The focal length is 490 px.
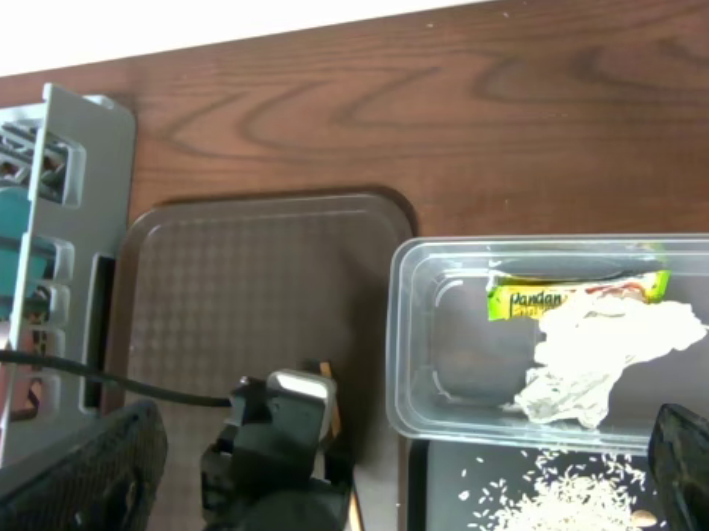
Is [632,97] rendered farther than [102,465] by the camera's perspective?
Yes

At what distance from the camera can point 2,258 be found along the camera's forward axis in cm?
44.7

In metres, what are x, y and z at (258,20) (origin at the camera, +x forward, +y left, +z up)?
(0.518, 0.098, 0.254)

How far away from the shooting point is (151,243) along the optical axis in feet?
1.707

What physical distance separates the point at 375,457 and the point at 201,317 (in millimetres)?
213

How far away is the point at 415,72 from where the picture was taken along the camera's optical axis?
0.471 metres

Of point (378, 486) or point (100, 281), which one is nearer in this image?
point (378, 486)

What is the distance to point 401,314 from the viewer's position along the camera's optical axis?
338mm

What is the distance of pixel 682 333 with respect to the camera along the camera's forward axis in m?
0.345

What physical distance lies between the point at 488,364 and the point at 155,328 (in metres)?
0.321

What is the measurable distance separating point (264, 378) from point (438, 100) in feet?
0.998

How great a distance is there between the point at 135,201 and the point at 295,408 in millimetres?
335

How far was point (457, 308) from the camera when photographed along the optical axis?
0.414 meters

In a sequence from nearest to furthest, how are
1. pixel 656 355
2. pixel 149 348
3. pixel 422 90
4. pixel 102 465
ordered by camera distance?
pixel 102 465 → pixel 656 355 → pixel 422 90 → pixel 149 348

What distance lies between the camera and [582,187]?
1.329ft

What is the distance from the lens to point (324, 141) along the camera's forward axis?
486 millimetres

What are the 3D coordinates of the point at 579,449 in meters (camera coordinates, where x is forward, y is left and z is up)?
(0.336, -0.160, -0.131)
